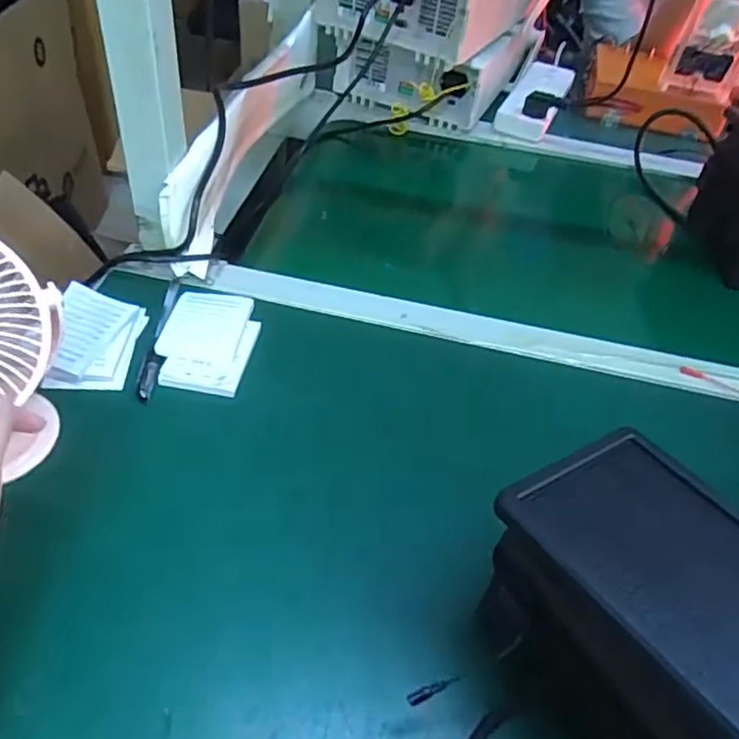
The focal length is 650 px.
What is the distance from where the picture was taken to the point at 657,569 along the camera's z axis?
318 millimetres

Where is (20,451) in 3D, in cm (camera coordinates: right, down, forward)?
(-25.5, 6.0, 47.2)

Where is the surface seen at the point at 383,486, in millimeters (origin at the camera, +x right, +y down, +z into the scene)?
(11, 93, 512)

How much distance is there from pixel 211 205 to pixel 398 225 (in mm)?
371

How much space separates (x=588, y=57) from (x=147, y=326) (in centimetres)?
94.1

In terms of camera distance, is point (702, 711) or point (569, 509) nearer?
point (702, 711)

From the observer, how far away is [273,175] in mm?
960

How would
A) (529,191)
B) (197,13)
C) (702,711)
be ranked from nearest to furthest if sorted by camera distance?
1. (702,711)
2. (529,191)
3. (197,13)

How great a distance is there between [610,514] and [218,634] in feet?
0.816

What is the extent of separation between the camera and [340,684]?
0.395 metres

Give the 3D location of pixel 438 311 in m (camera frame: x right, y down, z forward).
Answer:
(0.068, -0.057, 0.639)

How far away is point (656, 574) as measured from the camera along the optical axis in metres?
0.315

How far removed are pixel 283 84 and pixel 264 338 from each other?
16.02 inches

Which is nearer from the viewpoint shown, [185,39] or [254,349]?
[254,349]

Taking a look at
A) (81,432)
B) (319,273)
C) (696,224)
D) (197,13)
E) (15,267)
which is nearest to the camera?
(15,267)

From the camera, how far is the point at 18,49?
1.365 metres

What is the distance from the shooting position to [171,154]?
550mm

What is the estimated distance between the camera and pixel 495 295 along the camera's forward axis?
1.028 meters

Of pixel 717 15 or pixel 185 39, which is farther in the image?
pixel 185 39

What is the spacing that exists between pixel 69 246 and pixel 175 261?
0.671 metres

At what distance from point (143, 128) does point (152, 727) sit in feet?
1.422

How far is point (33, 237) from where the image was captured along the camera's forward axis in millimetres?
1105

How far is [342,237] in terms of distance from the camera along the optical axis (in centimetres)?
96.0
